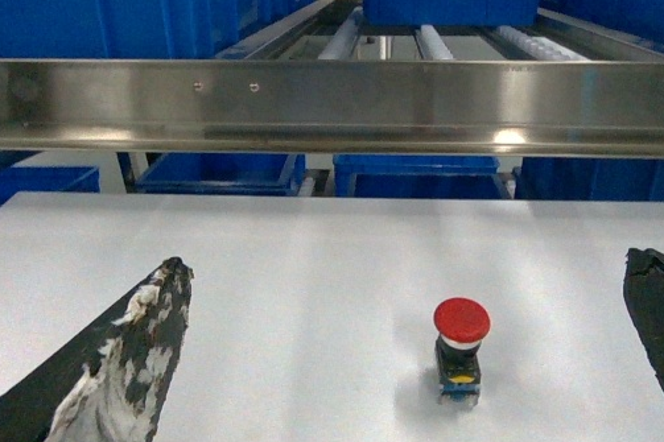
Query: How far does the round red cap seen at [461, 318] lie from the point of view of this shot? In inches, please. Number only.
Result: 14.4
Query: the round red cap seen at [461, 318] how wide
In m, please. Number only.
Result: 0.037
